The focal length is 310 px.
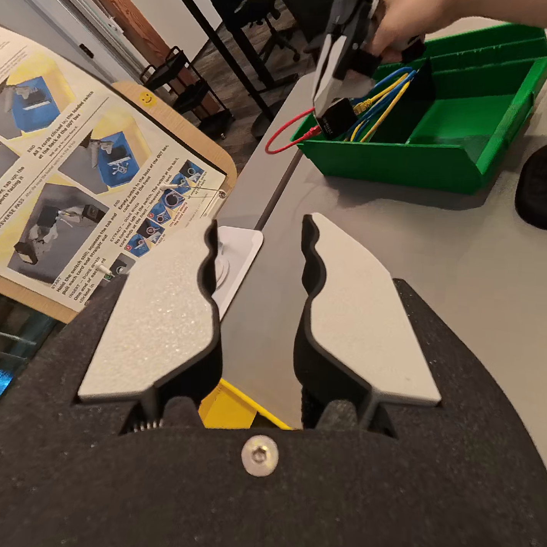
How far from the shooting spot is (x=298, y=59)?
2.541m

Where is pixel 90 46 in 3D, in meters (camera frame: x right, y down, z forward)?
(-2.091, -2.577, 3.160)

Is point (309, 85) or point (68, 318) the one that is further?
point (309, 85)

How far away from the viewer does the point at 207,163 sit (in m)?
0.483

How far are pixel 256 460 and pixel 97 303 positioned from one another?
5.6cm

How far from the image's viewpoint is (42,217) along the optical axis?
380 millimetres

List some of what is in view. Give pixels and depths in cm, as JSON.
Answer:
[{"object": "instruction board", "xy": [28, 158], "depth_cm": 37.2}, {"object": "grey bench", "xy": [454, 309], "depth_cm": 36.0}]

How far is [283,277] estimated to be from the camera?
0.520 m

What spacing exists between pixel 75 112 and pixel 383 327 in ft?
1.619

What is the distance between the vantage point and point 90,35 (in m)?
3.152

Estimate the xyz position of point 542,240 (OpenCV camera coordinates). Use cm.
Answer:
(29.0, -3.8, 34.2)

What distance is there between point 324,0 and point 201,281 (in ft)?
5.211

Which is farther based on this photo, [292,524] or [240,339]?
[240,339]

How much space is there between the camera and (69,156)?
15.40 inches

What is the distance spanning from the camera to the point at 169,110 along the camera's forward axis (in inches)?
17.94

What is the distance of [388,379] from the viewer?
0.069 meters

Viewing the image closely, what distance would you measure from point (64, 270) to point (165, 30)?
215.95 inches

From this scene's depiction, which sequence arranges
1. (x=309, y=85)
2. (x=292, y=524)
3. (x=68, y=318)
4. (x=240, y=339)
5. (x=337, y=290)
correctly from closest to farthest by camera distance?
(x=292, y=524), (x=337, y=290), (x=68, y=318), (x=240, y=339), (x=309, y=85)
